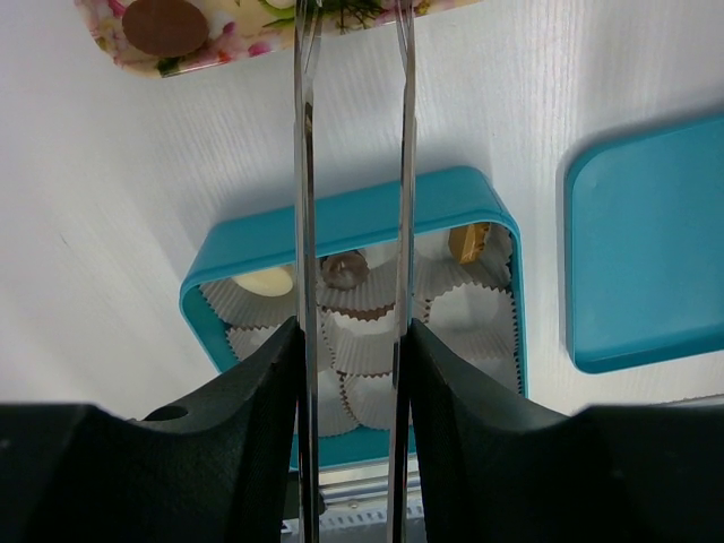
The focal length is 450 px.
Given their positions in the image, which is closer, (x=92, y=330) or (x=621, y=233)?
(x=621, y=233)

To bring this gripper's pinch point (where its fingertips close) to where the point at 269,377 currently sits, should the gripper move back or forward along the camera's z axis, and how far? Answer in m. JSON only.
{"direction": "back", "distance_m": 0.057}

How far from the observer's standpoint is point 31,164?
0.25m

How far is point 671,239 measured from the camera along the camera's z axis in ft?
0.94

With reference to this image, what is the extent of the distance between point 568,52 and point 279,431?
228mm

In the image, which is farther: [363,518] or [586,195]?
[363,518]

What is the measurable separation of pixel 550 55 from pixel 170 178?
21.7 centimetres

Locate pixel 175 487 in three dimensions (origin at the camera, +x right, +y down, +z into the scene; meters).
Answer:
(-0.021, 0.023, 0.048)

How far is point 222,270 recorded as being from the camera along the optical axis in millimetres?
228

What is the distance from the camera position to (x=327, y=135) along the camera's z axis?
0.801 ft

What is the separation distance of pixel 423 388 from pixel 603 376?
325 mm

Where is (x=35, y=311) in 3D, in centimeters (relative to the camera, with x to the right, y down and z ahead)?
(-23.5, 2.7, 31.5)

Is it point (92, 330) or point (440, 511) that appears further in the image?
point (92, 330)

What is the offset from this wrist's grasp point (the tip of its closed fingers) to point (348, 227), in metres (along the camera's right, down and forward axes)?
(-0.004, -0.042, 0.080)

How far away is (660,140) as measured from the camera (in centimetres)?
24.8

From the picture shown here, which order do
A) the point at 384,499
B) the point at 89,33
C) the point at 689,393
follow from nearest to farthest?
the point at 89,33
the point at 689,393
the point at 384,499

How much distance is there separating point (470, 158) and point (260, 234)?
0.414 ft

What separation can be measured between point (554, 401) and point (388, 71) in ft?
0.99

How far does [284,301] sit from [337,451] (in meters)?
0.13

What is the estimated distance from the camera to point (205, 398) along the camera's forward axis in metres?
0.08

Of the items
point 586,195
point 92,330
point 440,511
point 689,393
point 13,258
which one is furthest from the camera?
point 689,393

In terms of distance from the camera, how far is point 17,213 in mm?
269

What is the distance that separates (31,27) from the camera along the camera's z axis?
0.21 meters

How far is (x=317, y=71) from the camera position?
226 mm

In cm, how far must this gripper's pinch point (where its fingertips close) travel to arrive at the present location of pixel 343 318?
15.9

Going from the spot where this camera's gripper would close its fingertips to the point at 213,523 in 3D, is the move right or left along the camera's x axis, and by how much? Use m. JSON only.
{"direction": "left", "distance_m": 0.017}

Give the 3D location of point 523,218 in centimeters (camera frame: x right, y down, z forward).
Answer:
(10.0, -3.4, 27.6)
